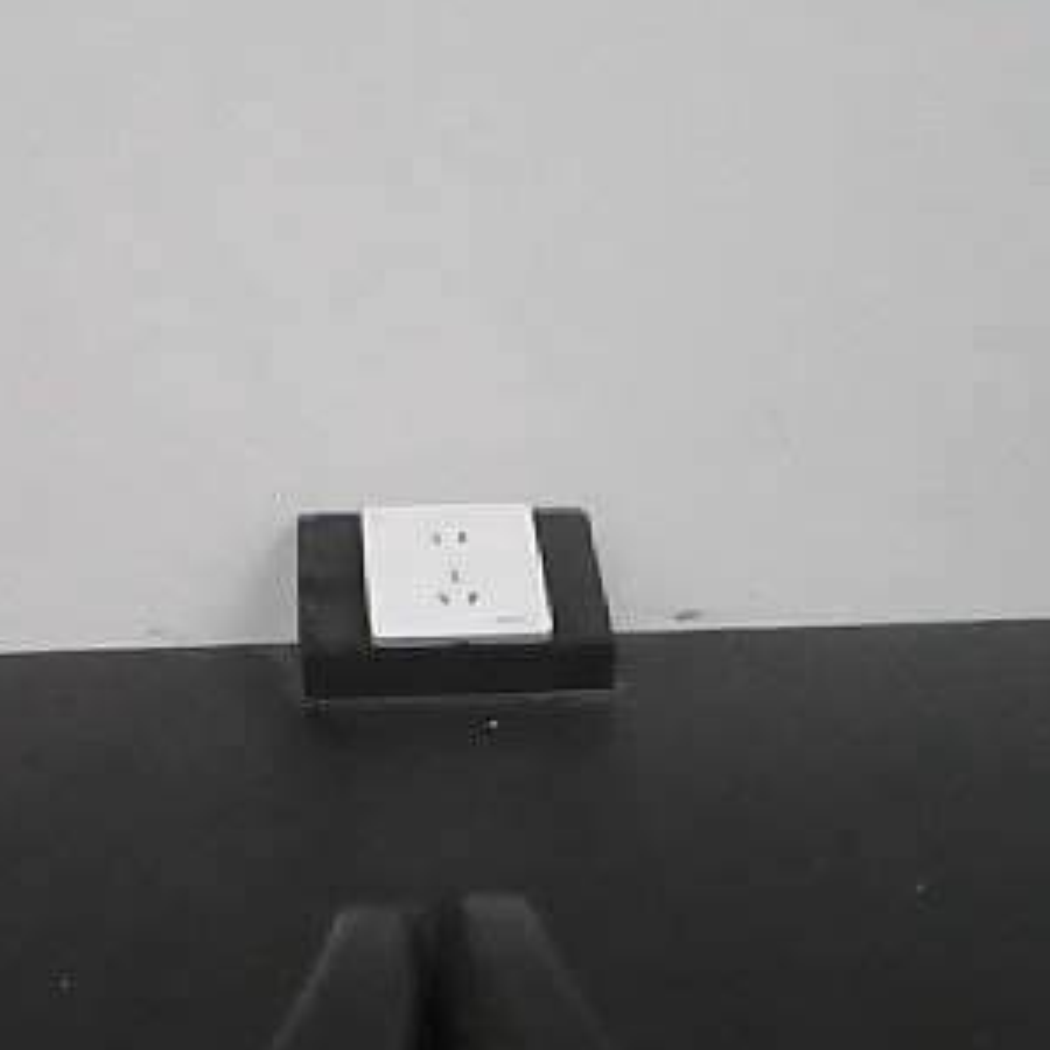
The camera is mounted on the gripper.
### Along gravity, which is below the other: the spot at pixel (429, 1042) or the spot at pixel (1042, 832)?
the spot at pixel (1042, 832)

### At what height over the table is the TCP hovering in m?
0.215 metres

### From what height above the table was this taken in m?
0.278 metres

